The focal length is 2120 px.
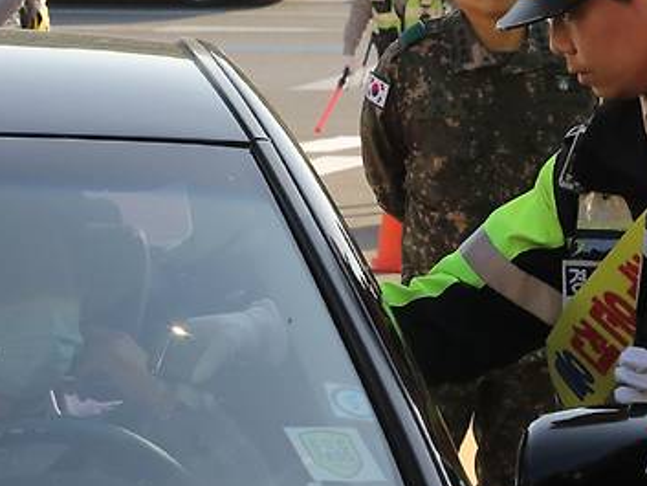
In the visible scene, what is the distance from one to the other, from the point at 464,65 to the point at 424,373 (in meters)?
1.85

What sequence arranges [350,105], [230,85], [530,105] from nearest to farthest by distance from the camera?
1. [230,85]
2. [530,105]
3. [350,105]

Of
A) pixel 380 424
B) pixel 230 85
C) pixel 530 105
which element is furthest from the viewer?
pixel 530 105

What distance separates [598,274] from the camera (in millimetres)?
3092

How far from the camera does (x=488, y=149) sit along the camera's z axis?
199 inches

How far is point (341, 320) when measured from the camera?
2.73 metres

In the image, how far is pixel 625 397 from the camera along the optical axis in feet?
9.18

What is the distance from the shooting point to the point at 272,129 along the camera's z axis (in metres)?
3.02

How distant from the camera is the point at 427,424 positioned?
2.65m

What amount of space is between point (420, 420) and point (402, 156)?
269 cm

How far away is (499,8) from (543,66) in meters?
0.18

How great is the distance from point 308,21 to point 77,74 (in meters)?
16.7

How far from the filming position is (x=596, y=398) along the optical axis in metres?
3.16

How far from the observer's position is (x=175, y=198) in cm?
285

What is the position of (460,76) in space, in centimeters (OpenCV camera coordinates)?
(33, -40, 505)

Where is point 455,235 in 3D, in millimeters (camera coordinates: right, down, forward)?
(320, -18, 5140)

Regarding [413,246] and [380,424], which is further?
[413,246]

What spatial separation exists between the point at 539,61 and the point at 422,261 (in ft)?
1.85

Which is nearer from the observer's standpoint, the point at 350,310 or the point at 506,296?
the point at 350,310

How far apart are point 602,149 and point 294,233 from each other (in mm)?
544

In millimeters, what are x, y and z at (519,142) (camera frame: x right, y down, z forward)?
(471, -242, 5091)

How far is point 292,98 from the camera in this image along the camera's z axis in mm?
14919

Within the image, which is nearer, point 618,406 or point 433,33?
point 618,406
